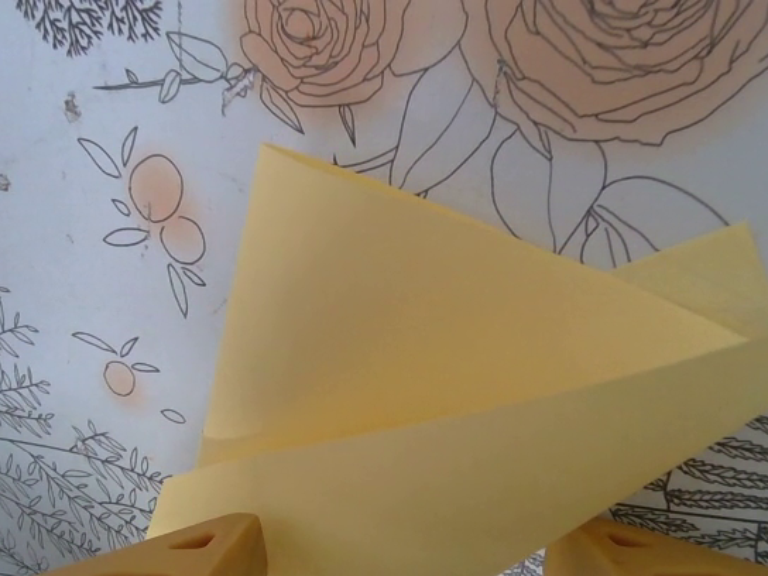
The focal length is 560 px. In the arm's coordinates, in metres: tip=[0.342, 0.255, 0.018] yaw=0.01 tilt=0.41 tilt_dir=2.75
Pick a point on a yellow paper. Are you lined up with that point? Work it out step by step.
Yellow paper: pixel (439, 394)
Going straight down, the gripper lands at: (411, 540)
Gap right in the image ≈ 0.004 m
Gap up in the image ≈ 0.026 m
Image right, in the arm's axes = (cos(yaw), sin(yaw)) = (cos(0.01), sin(0.01)) = (1.000, 0.010)
Image up, in the arm's axes = (-sin(yaw), cos(yaw)) = (-0.010, 1.000)
Move = gap right * image right + gap up * image up = 0.004 * (1.000, 0.010) + 0.026 * (-0.010, 1.000) = (0.004, 0.026) m
New position = tip + move = (0.342, 0.255) + (0.004, 0.026) = (0.346, 0.281) m
Length of the move = sqrt(0.004^2 + 0.026^2) = 0.026 m
Lined up (within 0.02 m)? 0.026 >= 0.02, so no
